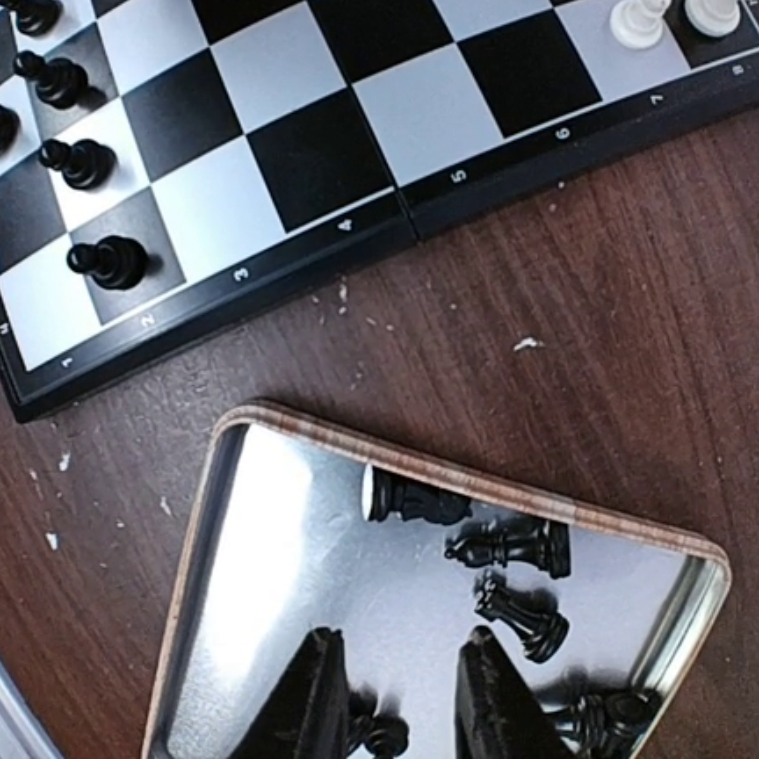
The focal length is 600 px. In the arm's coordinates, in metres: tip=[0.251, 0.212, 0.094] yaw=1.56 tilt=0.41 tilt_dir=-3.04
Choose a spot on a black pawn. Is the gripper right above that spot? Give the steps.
Black pawn: pixel (113, 262)
Where the gripper would land: (410, 522)
Error right in the image ≈ -0.081 m
Error up in the image ≈ 0.075 m
Image right, in the arm's axes = (cos(yaw), sin(yaw)) = (cos(1.56), sin(1.56)) = (0.011, 1.000)
Image up, in the arm's axes = (-sin(yaw), cos(yaw)) = (-1.000, 0.011)
Move = error right × image right + error up × image up = -0.081 × (0.011, 1.000) + 0.075 × (-1.000, 0.011) = (-0.076, -0.080) m
New position = tip + move = (0.251, 0.212) + (-0.076, -0.080) = (0.175, 0.132) m
Distance to move = √((-0.076)² + (-0.080)²) = 0.110 m
Lined up (within 0.02 m)? 0.110 ≥ 0.02, so no
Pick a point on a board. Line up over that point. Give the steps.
Board: pixel (324, 90)
Where the gripper would land: (410, 522)
Error right in the image ≈ -0.022 m
Error up in the image ≈ 0.122 m
Image right, in the arm's axes = (cos(yaw), sin(yaw)) = (cos(1.56), sin(1.56)) = (0.011, 1.000)
Image up, in the arm's axes = (-sin(yaw), cos(yaw)) = (-1.000, 0.011)
Move = error right × image right + error up × image up = -0.022 × (0.011, 1.000) + 0.122 × (-1.000, 0.011) = (-0.122, -0.021) m
New position = tip + move = (0.251, 0.212) + (-0.122, -0.021) = (0.129, 0.191) m
Distance to move = √((-0.122)² + (-0.021)²) = 0.124 m
Lined up to begin with (within 0.02 m)? 0.124 ≥ 0.02, so no
